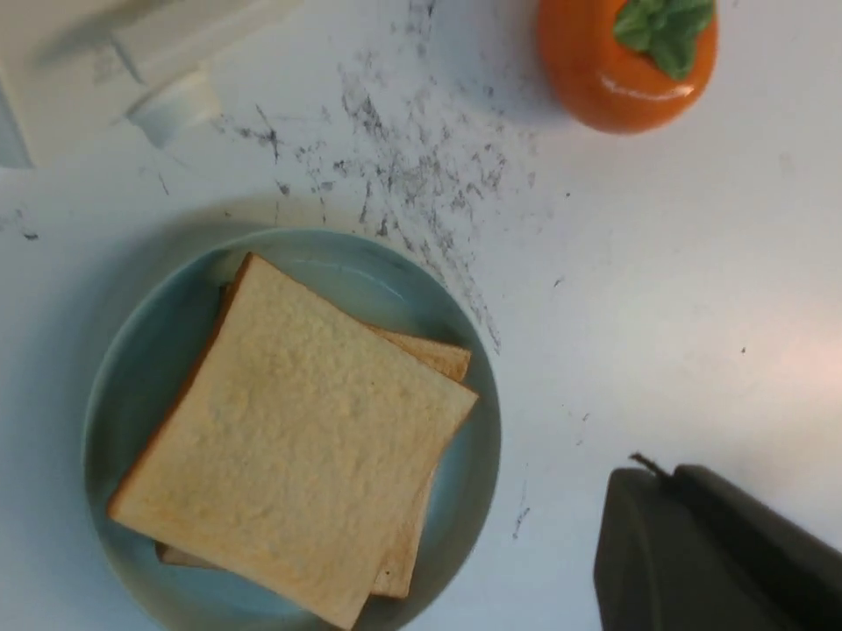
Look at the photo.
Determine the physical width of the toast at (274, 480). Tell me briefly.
About 10.8 centimeters.
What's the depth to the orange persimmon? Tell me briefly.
I'd say 34.5 centimeters.
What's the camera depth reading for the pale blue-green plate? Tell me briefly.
It's roughly 35.8 centimeters from the lens.
